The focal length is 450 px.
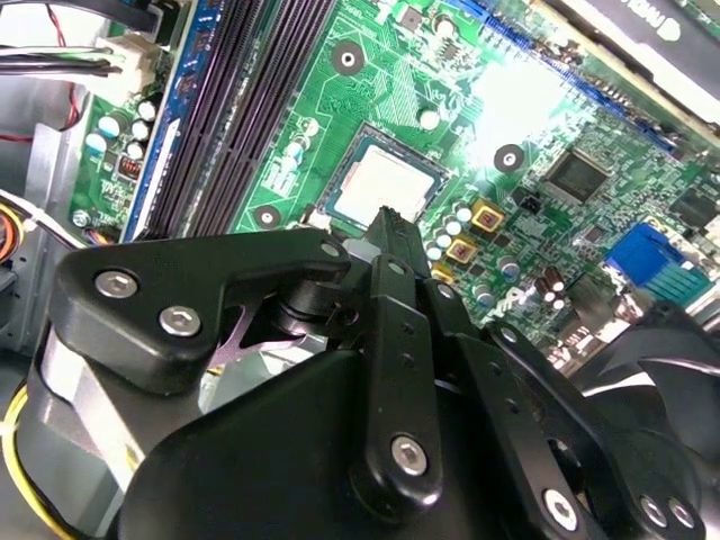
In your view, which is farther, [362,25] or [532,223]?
[532,223]

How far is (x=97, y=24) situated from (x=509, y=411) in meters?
0.183

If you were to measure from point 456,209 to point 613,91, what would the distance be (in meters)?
0.076

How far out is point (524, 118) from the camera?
6.79 inches

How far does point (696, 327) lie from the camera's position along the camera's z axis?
5.53 inches

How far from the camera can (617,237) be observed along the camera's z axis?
7.83 inches

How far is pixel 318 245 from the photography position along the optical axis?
0.114 metres

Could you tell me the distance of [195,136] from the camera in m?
0.174

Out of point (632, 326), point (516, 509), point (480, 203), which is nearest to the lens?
point (516, 509)

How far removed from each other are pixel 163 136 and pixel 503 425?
0.142m

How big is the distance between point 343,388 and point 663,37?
0.099m

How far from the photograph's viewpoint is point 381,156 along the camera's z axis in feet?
0.581

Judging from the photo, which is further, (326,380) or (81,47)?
(81,47)

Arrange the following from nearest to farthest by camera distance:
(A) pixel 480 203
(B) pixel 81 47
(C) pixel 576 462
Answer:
(C) pixel 576 462
(B) pixel 81 47
(A) pixel 480 203

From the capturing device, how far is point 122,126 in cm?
17.3

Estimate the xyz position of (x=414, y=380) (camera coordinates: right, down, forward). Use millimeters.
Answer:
(10, 20, 80)

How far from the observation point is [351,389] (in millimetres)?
80

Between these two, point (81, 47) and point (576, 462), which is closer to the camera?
point (576, 462)

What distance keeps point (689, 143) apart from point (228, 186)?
0.159 m

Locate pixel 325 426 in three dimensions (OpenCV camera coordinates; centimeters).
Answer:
(-0.5, 2.5, 7.1)

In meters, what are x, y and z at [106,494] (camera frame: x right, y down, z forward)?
(-0.130, 0.118, 0.227)

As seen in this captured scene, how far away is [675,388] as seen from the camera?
0.145 meters

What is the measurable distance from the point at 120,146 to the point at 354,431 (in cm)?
16.7
